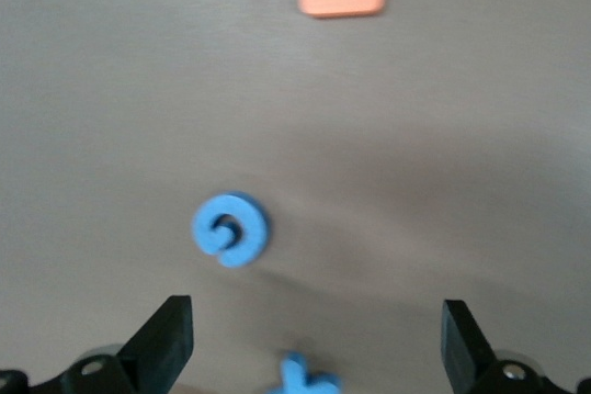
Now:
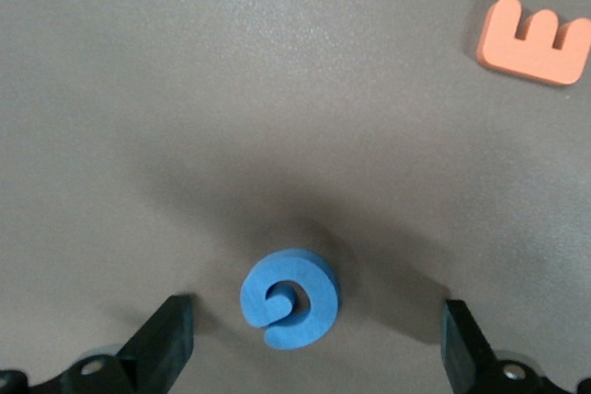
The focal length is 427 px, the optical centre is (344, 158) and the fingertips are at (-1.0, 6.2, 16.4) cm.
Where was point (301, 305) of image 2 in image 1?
[240, 231]
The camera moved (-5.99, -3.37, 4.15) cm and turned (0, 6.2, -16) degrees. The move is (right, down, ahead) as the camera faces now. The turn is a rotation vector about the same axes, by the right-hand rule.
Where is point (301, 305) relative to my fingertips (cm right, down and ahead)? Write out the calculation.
Match in image 1: (240, 231)
Lens distortion: small
Without the rotation = (240, 231) rotated by (0, -6.2, 16) degrees = (173, 194)
Parallax in x = 173 − 301 = -128 px
Pixels from centre = 173 − 344 = -171 px
Depth = (focal length × move right − pixels from centre × move ahead) / parallax = (427 × (-5.99) − (-171) × 4.15) / (-128) = (-2557.73 − (-709.65)) / (-128) = -1848.08 / (-128) = 14.4 cm
Right of the camera = (x − centre x) × depth / focal length = (301 − 344) × 14.4 / 427 = -1.5 cm
Down from the camera = (y − centre y) × depth / focal length = (305 − 158) × 14.4 / 427 = 5.0 cm
Offset = (right, down, depth) − fingertips = (-1.5, 5.0, 14.4) − (-1.0, 6.2, 16.4) = (-0.5, -1.2, -2.0) cm
Between the fingers? maybe
